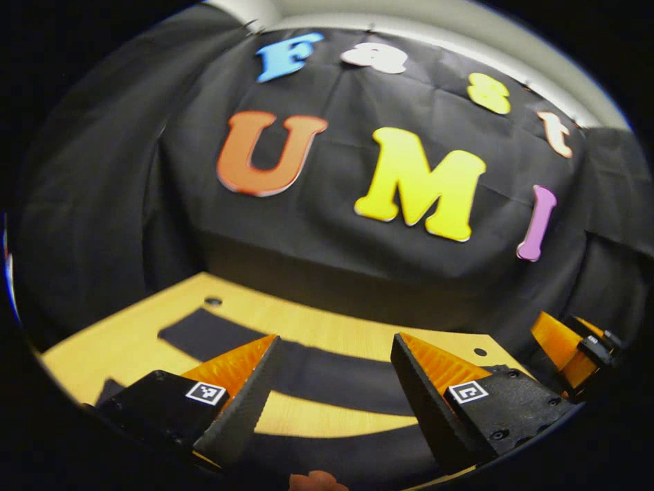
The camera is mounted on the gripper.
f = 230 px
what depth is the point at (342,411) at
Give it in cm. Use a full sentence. The distance from the camera to the point at (342,411) is 27.3 centimeters.
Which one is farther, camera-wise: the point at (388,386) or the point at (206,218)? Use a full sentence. Between the point at (388,386) and the point at (206,218), the object deeper in the scene is the point at (206,218).
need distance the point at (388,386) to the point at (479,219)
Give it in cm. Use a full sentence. The distance of the point at (388,386) from the point at (479,219) is about 57.5 centimeters.
